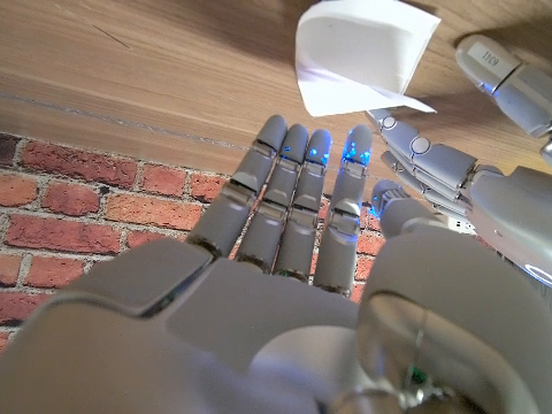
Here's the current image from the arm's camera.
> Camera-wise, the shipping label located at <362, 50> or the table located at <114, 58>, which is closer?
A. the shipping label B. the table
A. the shipping label
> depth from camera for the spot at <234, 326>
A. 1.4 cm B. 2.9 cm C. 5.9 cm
C. 5.9 cm
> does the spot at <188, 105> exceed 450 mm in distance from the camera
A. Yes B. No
B. No
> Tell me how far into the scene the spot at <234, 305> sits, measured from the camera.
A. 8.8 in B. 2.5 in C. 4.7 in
B. 2.5 in
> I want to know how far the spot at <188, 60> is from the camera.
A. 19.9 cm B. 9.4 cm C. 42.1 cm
A. 19.9 cm
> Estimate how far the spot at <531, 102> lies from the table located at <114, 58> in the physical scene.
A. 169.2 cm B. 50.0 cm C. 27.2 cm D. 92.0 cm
C. 27.2 cm
